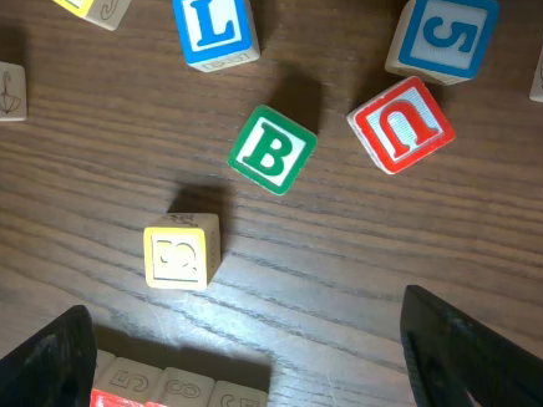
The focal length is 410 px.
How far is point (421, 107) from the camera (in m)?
0.160
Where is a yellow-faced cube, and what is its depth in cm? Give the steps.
Position in the image: (181, 238)
Opposite edges: (145, 251), (219, 251)
Apparent span = 219 - 145 = 74 px
True span ≈ 3.7 cm
Distance from the camera = focal length * true span / apparent span = 410 * 3.7 / 74 = 20.5 cm
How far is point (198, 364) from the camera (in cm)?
22.9
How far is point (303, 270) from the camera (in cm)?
21.0
